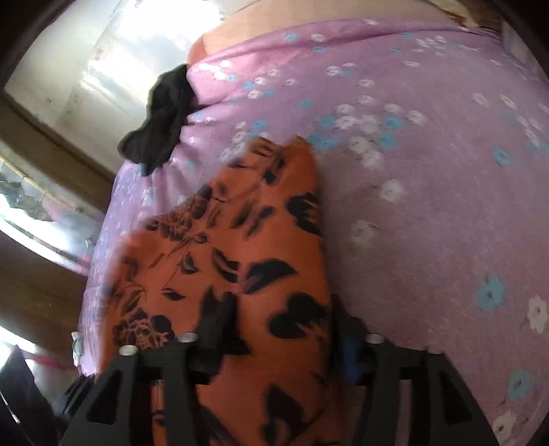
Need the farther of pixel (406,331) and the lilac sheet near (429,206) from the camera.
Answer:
The lilac sheet near (429,206)
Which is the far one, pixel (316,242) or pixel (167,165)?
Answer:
Pixel (167,165)
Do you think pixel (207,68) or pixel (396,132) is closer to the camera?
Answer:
Pixel (396,132)
